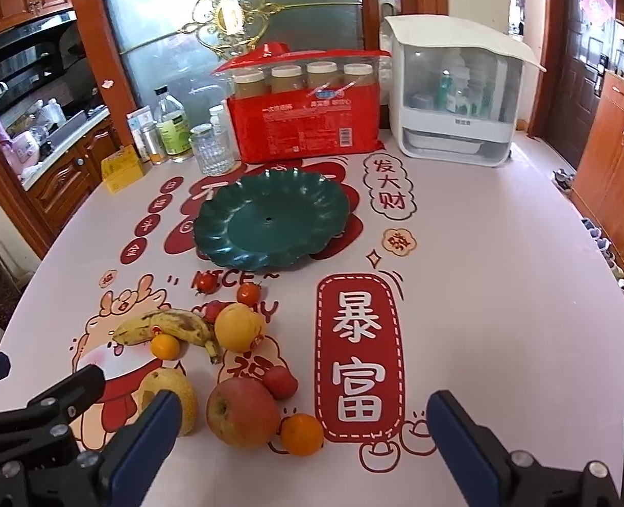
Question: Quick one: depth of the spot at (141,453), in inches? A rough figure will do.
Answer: About 3 in.

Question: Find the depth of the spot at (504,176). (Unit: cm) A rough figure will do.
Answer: About 55 cm.

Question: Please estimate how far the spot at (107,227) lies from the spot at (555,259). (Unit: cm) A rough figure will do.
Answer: About 83 cm.

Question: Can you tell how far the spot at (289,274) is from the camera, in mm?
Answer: About 405 mm.

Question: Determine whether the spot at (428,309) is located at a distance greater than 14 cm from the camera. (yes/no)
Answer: Yes.

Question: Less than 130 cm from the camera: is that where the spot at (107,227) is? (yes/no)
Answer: Yes.

